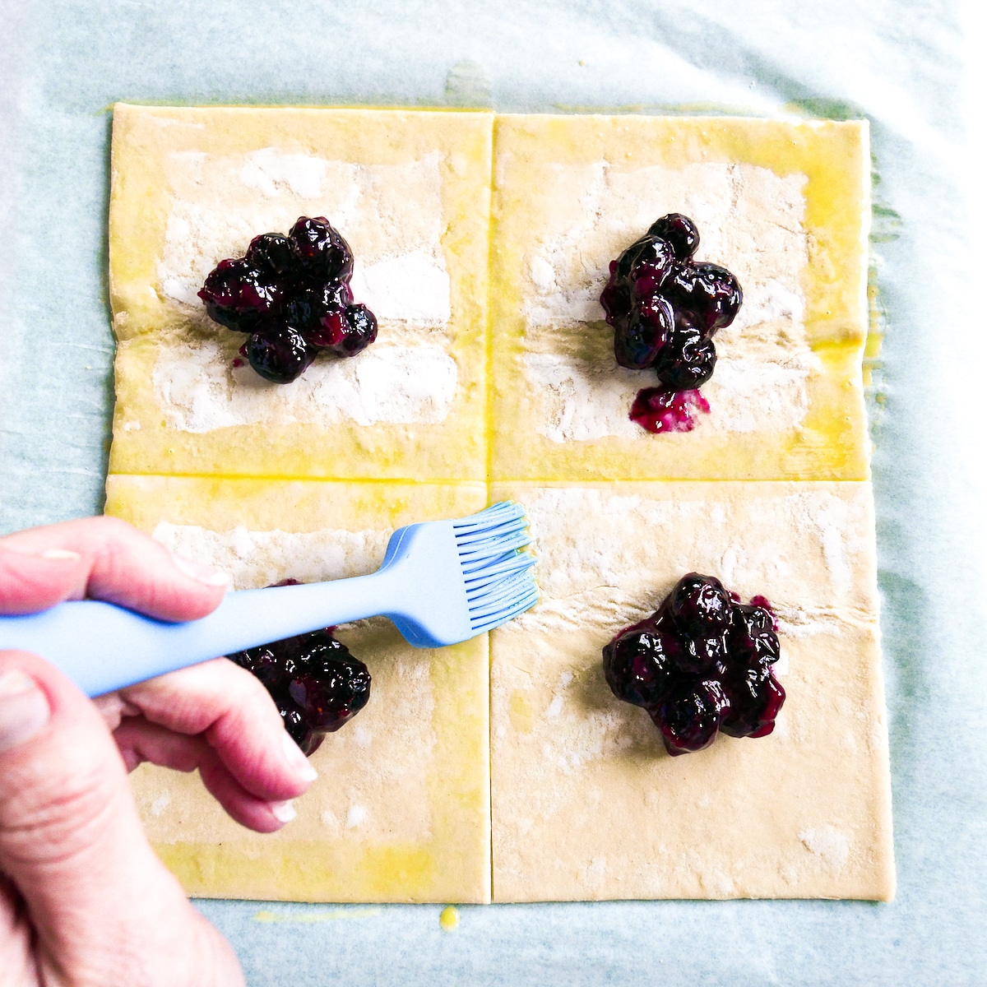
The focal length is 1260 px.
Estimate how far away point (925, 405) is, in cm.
41.4
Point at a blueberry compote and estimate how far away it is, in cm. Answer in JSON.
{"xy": [669, 319], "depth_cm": 38.2}
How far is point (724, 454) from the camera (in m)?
0.399
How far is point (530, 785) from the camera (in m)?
0.391
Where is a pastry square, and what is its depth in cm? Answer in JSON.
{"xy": [373, 760], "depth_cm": 39.1}
